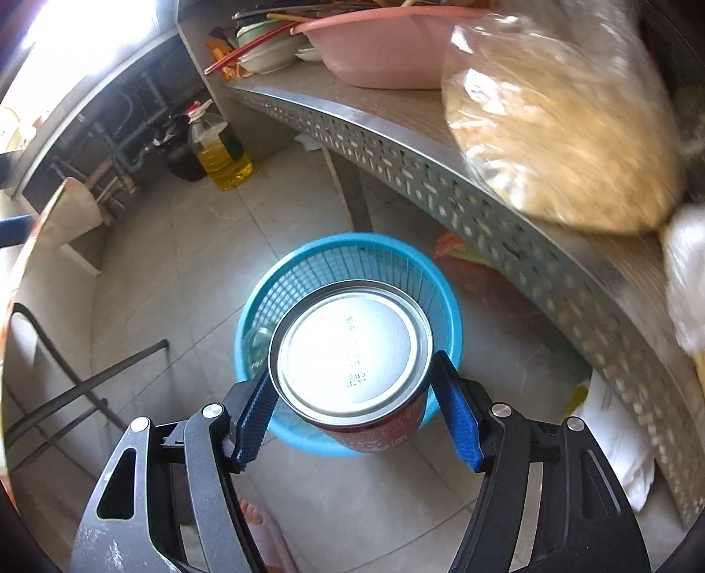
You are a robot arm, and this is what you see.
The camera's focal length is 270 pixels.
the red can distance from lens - 10.2 cm
